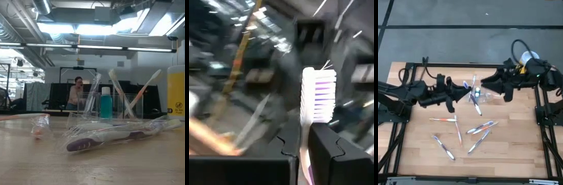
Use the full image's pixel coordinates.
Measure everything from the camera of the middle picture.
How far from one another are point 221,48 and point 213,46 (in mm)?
254

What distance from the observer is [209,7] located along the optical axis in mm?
3298

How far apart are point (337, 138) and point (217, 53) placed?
10.962 ft

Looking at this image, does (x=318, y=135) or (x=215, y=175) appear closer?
(x=215, y=175)

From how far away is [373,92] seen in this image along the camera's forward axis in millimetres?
210

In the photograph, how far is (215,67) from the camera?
6.847 ft

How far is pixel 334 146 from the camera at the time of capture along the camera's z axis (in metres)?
0.065

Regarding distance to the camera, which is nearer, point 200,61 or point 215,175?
point 215,175

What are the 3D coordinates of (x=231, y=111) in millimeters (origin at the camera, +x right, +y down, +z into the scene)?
(-886, 346, 3000)

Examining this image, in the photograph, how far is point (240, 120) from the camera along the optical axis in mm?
2930

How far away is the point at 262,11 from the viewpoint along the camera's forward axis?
3.206m

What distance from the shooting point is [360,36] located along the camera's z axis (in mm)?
2981

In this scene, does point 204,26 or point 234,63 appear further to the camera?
point 204,26

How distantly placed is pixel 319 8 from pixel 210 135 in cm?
293.9

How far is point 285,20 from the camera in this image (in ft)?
10.488

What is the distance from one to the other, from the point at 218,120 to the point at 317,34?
2.720 metres

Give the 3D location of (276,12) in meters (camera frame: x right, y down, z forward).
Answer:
(-0.102, -1.538, 3.190)
